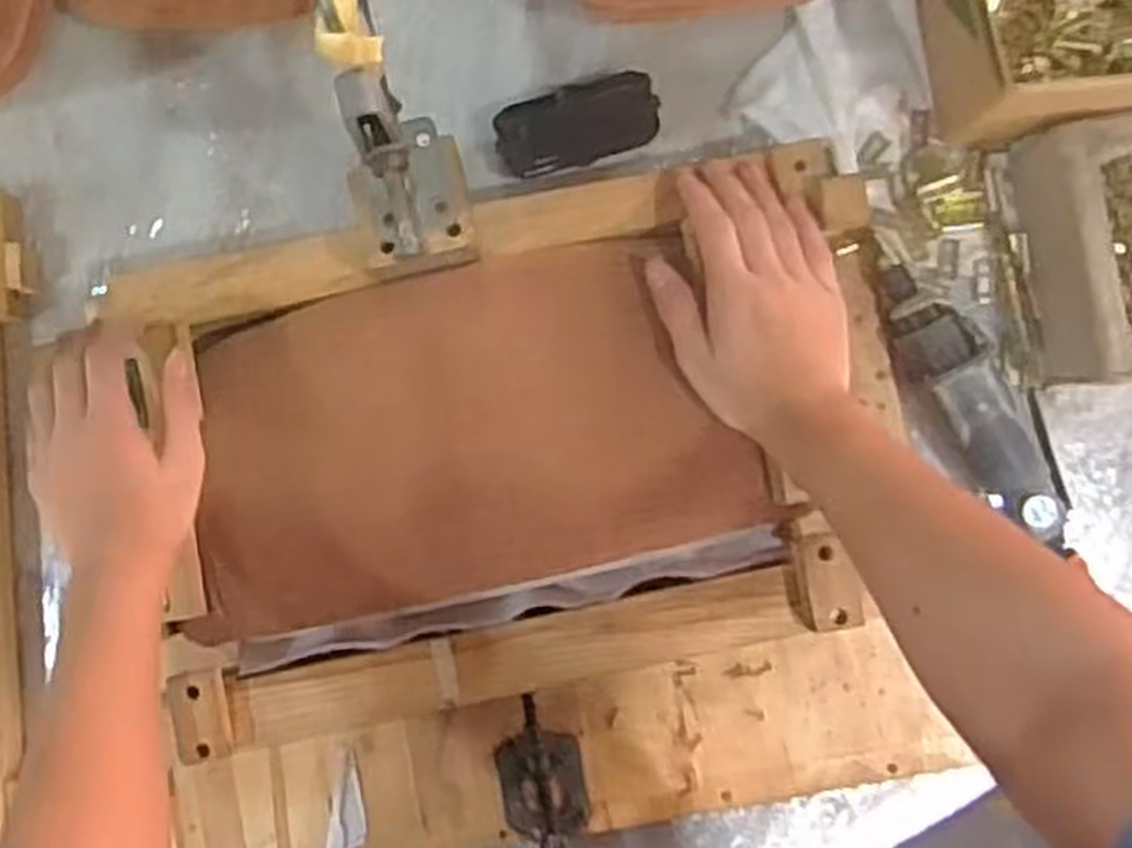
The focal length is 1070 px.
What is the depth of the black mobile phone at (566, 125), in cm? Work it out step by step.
Opposite edges: (495, 153), (659, 99)
Actual span across the line of sight ≈ 12.0 cm
Span in the image = sqrt((659 - 495)^2 + (153 - 99)^2) = 173 px
Depth = focal length * actual span / span in the image = 1070 * 12.0 / 173 = 74.2 cm
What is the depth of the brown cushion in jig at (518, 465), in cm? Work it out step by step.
Opposite edges: (192, 633), (773, 498)
Actual span across the line of sight ≈ 38.3 cm
Span in the image = sqrt((773 - 192)^2 + (633 - 498)^2) = 596 px
Depth = focal length * actual span / span in the image = 1070 * 38.3 / 596 = 68.8 cm
